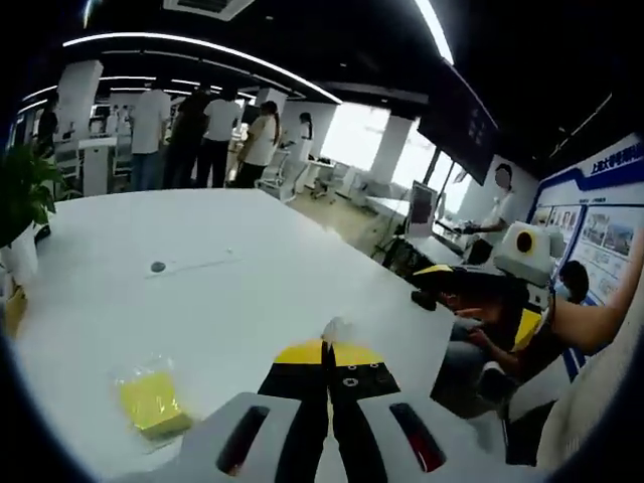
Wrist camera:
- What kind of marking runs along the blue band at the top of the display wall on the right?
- Chinese characters
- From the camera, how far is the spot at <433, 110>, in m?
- Around 0.59 m
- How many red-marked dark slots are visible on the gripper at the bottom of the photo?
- Two
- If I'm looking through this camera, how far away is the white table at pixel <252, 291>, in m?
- Around 0.46 m
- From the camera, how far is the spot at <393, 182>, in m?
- Around 4.64 m
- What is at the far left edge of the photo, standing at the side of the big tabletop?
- A potted green plant
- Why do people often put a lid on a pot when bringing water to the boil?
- The lid traps heat and steam, so the water boils sooner.
